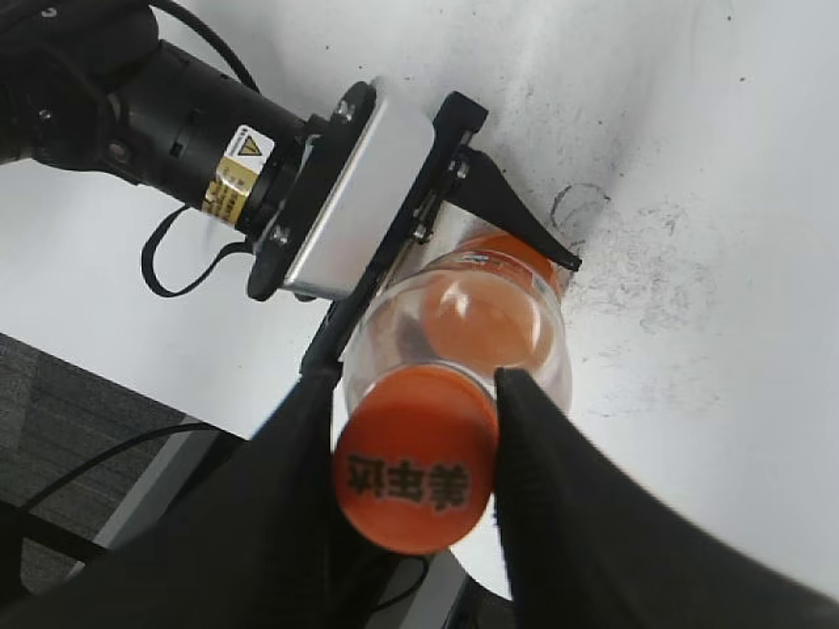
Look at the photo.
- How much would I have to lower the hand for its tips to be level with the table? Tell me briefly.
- I'd estimate 22.5 cm.
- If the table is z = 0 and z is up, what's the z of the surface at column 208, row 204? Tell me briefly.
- Its height is 9.9 cm.
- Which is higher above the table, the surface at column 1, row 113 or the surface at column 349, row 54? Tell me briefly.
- The surface at column 1, row 113 is higher.
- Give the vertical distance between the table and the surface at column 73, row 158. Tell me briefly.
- Its height is 11.8 cm.
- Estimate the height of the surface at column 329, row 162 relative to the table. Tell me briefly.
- Its height is 14.1 cm.
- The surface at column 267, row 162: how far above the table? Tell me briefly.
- Its height is 10.1 cm.
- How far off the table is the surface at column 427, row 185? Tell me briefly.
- It's 7.2 cm up.
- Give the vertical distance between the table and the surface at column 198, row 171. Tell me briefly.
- It's 10.6 cm up.
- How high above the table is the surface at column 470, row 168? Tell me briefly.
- Its height is 6.4 cm.
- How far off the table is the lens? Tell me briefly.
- The camera is at 33.7 cm.
